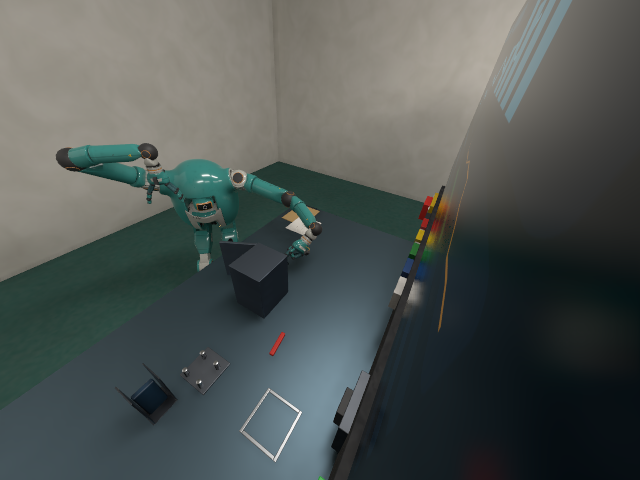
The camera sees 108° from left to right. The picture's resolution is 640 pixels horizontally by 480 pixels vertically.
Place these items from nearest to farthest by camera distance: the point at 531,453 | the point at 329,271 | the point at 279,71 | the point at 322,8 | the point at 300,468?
the point at 531,453 → the point at 300,468 → the point at 329,271 → the point at 322,8 → the point at 279,71

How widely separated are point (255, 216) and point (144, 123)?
59.60 inches

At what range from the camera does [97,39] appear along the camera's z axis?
200.4 centimetres

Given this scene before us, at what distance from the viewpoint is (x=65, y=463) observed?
0.636 meters

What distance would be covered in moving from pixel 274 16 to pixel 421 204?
11.596 feet

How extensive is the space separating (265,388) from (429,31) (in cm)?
375.5

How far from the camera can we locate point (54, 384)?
0.778 m

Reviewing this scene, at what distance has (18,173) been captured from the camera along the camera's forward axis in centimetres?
188.7

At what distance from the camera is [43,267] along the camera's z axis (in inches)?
85.17

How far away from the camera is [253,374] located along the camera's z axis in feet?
2.764

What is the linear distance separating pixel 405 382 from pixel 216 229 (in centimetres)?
293.4

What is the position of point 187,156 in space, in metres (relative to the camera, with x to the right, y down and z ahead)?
(-1.734, -1.093, 3.053)

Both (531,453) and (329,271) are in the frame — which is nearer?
(531,453)

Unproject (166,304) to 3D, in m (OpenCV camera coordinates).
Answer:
(-0.689, 0.289, 1.047)

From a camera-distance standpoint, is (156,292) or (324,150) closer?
(156,292)

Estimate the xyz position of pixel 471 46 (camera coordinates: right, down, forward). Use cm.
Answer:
(167.5, -213.9, 257.8)

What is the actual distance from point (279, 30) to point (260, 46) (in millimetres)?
390

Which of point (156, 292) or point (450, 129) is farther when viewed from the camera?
point (450, 129)

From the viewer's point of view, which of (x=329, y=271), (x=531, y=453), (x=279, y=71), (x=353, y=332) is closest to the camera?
(x=531, y=453)

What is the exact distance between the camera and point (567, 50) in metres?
0.111

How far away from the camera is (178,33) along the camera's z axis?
249.5 cm

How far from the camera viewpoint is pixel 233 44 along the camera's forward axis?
10.046ft

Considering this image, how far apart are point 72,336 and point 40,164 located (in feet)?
4.866
